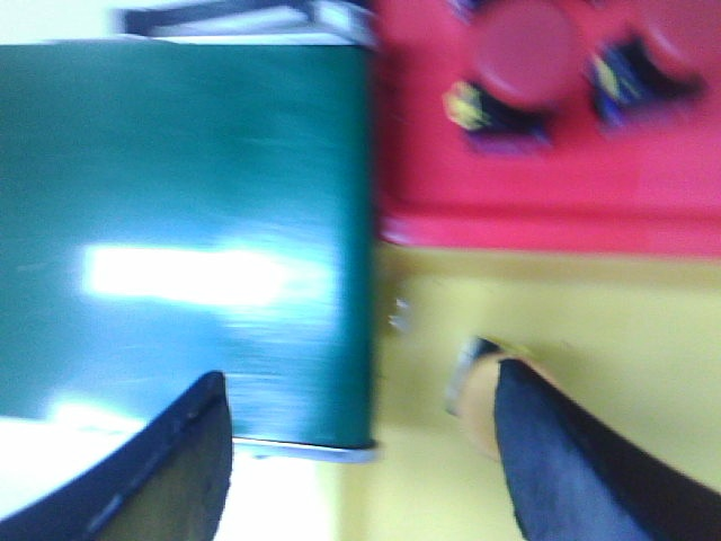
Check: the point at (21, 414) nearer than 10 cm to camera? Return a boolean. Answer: false
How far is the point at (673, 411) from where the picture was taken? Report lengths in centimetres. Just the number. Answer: 26.1
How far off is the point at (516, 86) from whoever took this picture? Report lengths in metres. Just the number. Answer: 0.198
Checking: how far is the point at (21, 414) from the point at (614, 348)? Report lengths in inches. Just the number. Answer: 10.2
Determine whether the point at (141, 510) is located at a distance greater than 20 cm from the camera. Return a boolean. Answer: false
